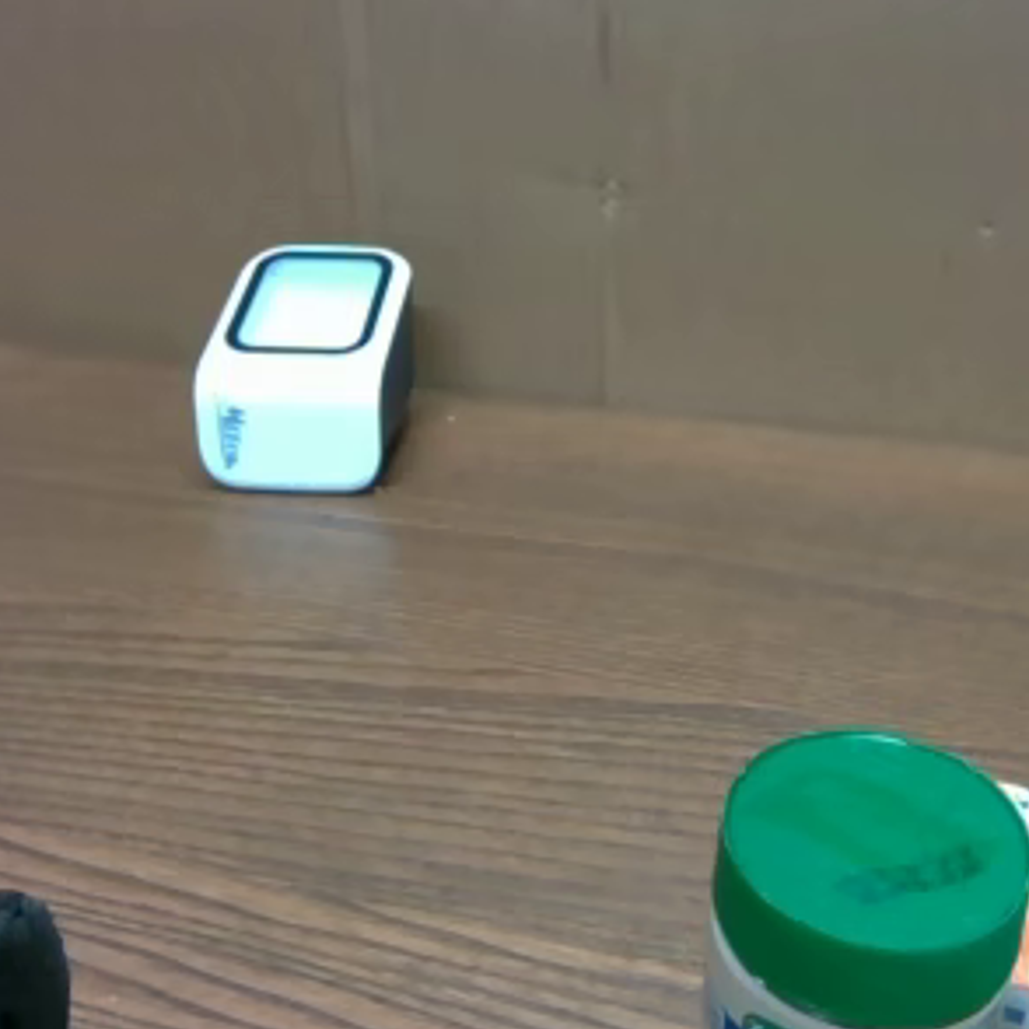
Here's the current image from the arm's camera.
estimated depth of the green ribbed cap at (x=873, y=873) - 23 cm
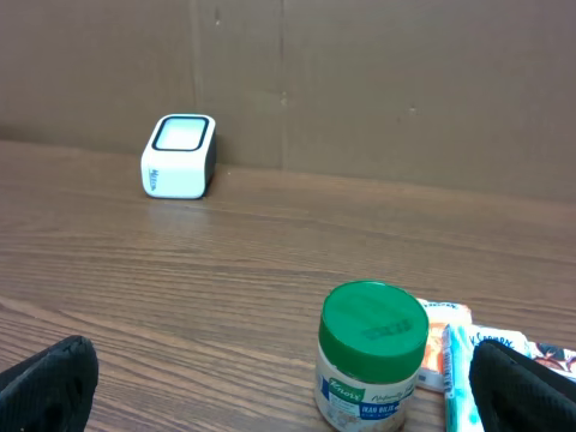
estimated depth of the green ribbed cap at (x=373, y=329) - 23 cm
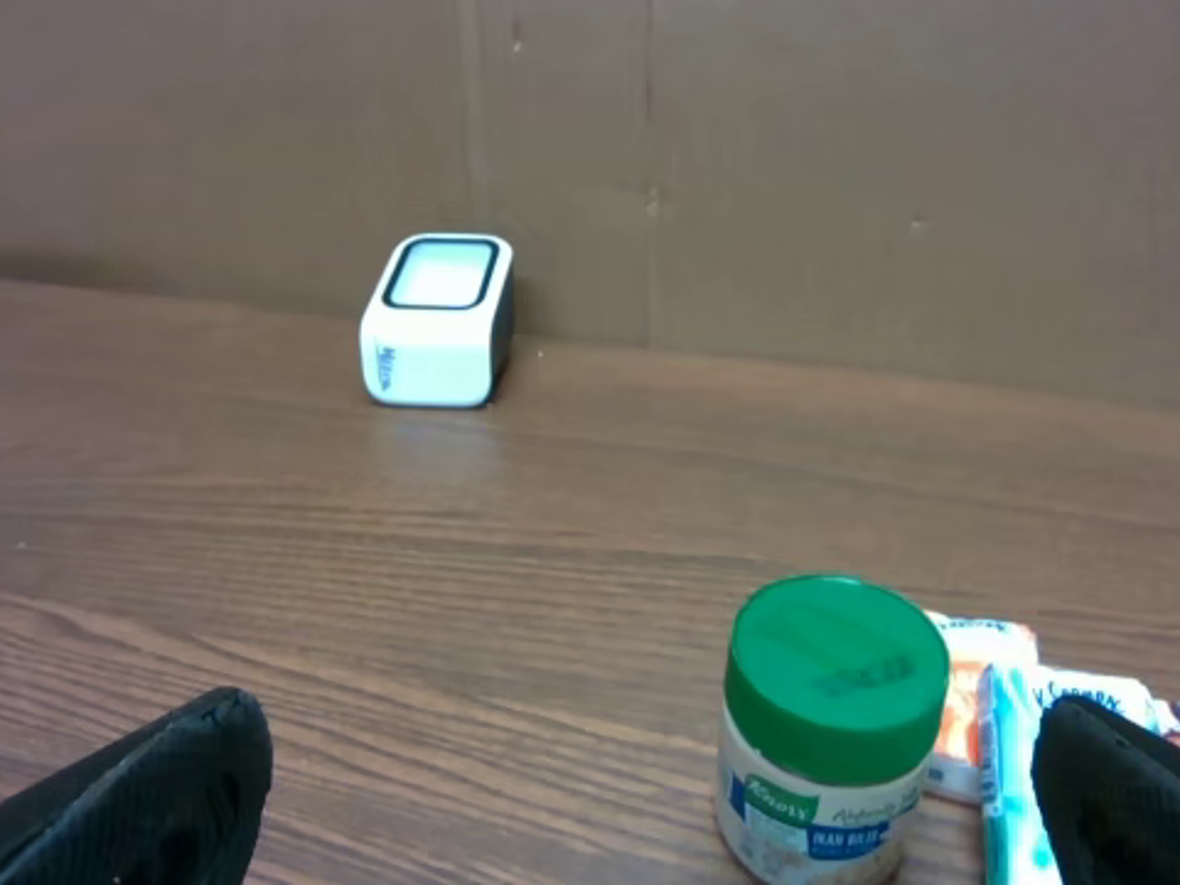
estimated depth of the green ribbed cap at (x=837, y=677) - 23 cm
